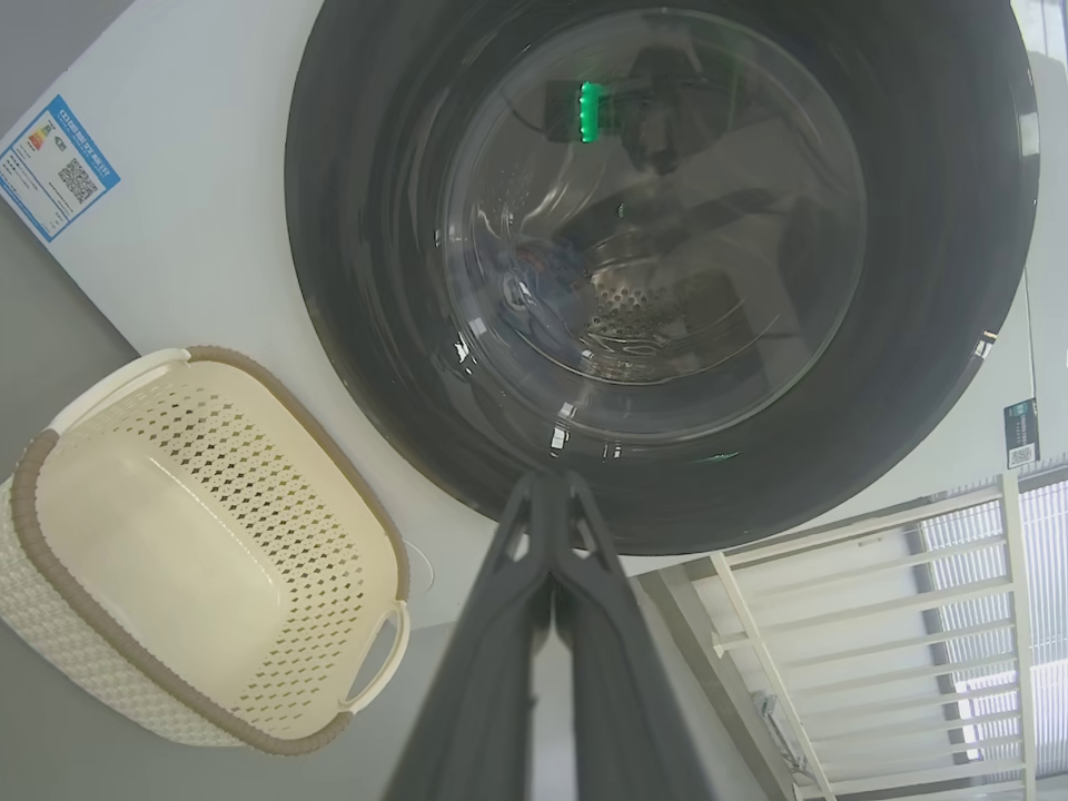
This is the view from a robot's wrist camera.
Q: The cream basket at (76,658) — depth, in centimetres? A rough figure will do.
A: That's 30 cm.
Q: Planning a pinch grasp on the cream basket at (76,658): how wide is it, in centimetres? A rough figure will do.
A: 28 cm wide.
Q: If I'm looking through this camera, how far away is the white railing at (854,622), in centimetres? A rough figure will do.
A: About 157 cm from the camera.
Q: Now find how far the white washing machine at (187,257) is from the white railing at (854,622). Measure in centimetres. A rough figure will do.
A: The distance is about 181 cm.
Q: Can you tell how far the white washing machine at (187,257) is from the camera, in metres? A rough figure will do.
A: Estimated at 0.42 m.
